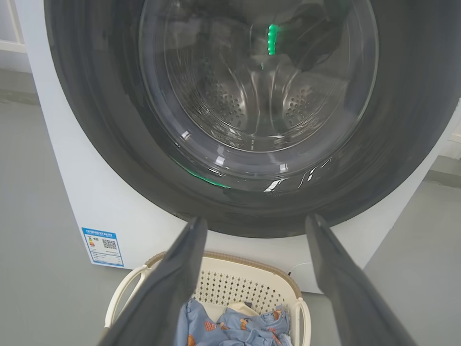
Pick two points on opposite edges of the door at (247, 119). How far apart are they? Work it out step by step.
True size ~ 46.1 cm
Edges: (76, 119), (449, 119)
Size in pixels = 449 - 76 = 373 px
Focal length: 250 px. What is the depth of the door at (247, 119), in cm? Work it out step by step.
Depth = focal length * true size / size in pixels = 250 * 46.1 / 373 = 30.9 cm
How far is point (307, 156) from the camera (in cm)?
40.2
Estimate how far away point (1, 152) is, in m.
0.814
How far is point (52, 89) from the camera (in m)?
0.336
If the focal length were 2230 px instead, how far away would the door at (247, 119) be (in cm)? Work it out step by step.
Depth = focal length * true size / size in pixels = 2230 * 46.1 / 373 = 275.6 cm
